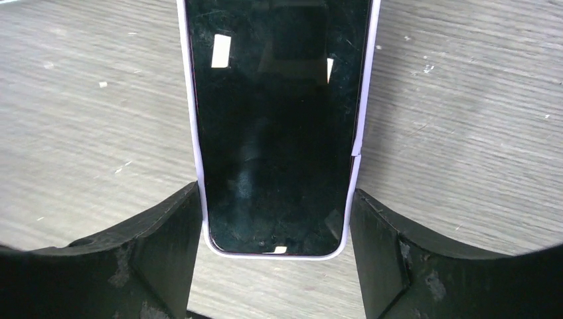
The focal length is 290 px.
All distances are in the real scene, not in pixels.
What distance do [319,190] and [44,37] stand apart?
0.172 meters

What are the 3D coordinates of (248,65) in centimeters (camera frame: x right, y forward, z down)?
(-1.4, 11.3, -3.7)

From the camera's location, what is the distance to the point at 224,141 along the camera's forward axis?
0.126 m

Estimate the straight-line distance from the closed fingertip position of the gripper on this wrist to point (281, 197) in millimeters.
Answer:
12

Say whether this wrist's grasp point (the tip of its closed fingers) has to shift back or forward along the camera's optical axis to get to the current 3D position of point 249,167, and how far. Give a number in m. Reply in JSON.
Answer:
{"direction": "back", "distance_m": 0.018}

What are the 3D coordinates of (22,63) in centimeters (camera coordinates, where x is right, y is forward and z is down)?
(-15.4, 16.8, -5.7)

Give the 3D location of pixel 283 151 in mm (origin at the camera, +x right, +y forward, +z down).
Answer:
(0, 127, -4)

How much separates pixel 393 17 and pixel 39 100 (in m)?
0.207

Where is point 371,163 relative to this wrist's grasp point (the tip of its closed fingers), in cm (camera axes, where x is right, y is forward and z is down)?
(4.9, 0.1, -1.5)

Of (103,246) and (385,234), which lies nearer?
(103,246)

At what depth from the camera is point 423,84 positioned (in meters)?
0.129

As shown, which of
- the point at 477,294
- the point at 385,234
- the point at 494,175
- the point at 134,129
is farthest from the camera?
the point at 134,129

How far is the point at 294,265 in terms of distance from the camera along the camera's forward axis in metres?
0.191

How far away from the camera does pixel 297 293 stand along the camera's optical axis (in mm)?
202

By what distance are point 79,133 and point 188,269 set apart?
0.417 ft

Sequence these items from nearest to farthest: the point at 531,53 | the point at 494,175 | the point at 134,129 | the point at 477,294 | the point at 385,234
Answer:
the point at 477,294 → the point at 385,234 → the point at 531,53 → the point at 494,175 → the point at 134,129

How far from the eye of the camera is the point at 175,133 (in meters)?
0.167

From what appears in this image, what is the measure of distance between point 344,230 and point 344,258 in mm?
45

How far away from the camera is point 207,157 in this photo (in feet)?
0.424

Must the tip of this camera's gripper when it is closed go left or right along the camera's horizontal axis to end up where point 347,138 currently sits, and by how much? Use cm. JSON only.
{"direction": "right", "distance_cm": 3.1}

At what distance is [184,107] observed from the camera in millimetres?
158

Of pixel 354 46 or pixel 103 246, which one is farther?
pixel 354 46

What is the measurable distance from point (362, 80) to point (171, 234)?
9.2 centimetres

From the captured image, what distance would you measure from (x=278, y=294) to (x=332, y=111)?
0.147 meters

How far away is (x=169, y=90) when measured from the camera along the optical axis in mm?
156

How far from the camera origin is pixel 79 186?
202 millimetres

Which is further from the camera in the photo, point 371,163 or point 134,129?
point 134,129
